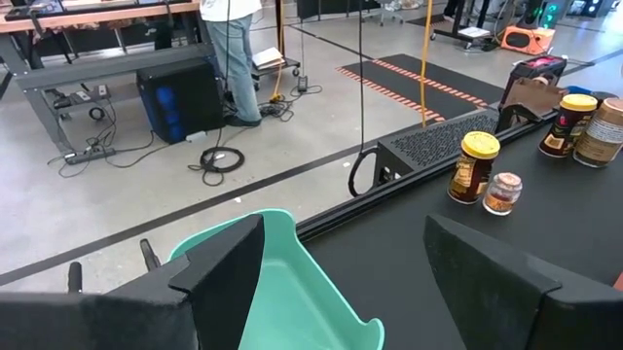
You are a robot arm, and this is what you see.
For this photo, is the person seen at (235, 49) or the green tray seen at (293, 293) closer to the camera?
green tray
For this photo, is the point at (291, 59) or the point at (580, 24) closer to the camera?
point at (291, 59)
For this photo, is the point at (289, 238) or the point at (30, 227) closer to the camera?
point at (289, 238)
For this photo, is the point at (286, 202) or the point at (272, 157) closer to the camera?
point at (286, 202)
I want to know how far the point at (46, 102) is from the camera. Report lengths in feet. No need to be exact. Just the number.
7
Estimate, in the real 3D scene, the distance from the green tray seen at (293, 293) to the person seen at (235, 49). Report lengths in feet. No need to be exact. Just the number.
7
